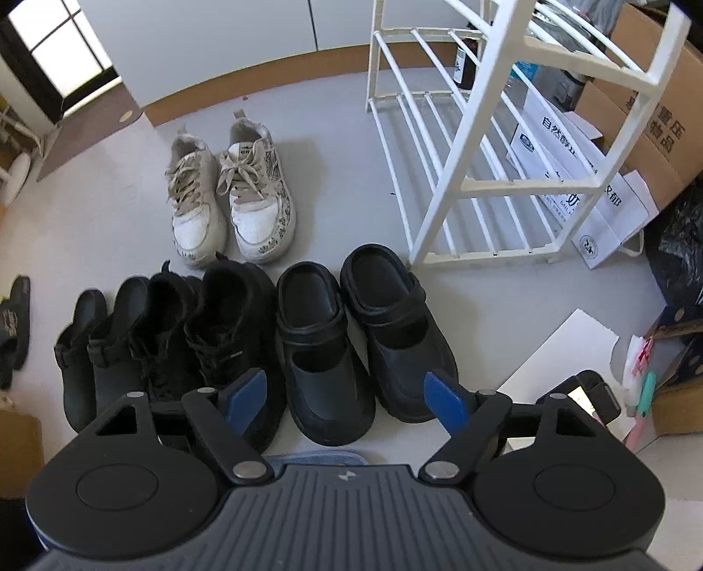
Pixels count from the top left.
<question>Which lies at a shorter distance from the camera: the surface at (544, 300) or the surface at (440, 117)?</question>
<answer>The surface at (544, 300)</answer>
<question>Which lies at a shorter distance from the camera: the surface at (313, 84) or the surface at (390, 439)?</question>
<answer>The surface at (390, 439)</answer>
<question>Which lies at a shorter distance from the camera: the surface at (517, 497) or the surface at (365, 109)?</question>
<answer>The surface at (517, 497)</answer>
